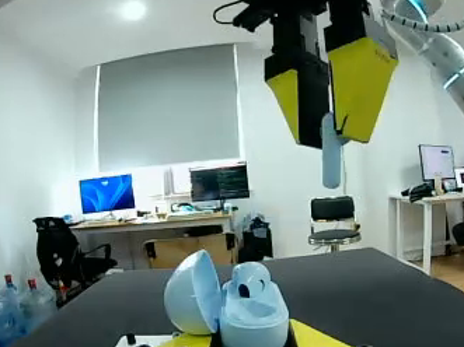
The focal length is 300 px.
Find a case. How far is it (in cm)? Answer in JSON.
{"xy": [253, 323], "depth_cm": 8.8}
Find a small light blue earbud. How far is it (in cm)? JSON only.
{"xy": [332, 157], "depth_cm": 11.4}
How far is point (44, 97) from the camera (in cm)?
218.8
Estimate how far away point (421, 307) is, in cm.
34.8
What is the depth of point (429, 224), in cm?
213.8
